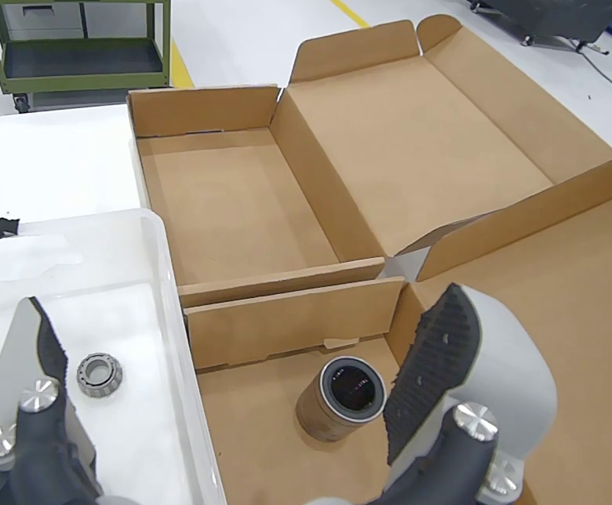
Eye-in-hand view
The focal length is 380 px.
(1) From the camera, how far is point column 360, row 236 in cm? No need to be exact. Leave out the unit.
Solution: 41
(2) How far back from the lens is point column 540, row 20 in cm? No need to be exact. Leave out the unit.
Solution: 297
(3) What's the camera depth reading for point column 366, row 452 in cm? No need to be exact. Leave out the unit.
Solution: 32
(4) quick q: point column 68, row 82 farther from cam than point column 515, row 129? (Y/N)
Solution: Y.
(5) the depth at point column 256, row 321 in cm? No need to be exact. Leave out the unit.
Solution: 32
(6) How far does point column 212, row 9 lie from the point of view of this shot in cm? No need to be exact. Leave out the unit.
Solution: 228
